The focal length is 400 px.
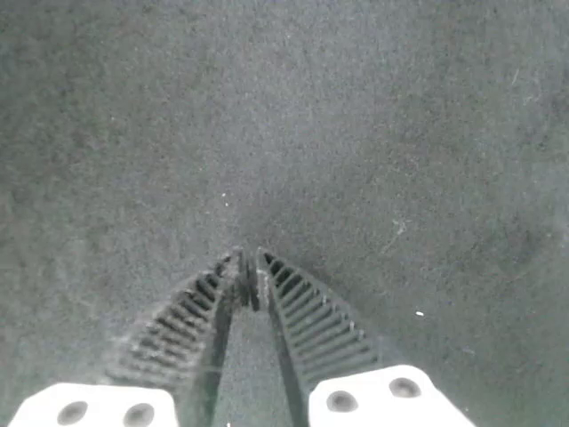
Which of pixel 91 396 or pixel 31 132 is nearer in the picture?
pixel 91 396

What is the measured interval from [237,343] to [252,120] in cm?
7.2

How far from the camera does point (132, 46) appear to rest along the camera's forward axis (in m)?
0.12

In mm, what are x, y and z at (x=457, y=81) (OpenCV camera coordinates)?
(59, -42, 134)

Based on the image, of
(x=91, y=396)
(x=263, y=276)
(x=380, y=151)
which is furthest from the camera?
(x=380, y=151)

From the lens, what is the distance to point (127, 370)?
0.08 metres

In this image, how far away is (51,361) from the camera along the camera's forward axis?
0.13m

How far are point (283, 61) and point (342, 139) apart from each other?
31mm

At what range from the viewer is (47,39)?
0.402ft

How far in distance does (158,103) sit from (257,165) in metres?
0.04

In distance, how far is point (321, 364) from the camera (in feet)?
0.27

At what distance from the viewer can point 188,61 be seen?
126 mm

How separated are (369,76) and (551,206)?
0.08 m

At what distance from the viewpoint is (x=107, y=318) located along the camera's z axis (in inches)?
5.06

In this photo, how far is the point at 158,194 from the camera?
0.419 ft

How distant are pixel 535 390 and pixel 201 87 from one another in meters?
0.16

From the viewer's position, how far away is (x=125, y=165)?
0.415ft

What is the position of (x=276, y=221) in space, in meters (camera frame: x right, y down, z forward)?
(-0.001, 0.005, 0.132)

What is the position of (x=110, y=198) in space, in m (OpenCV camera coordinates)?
(-0.053, -0.003, 0.127)

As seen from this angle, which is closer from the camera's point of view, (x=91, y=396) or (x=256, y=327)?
(x=91, y=396)

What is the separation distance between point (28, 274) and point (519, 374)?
0.17 meters

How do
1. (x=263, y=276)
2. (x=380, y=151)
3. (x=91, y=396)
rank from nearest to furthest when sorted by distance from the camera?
(x=91, y=396) < (x=263, y=276) < (x=380, y=151)
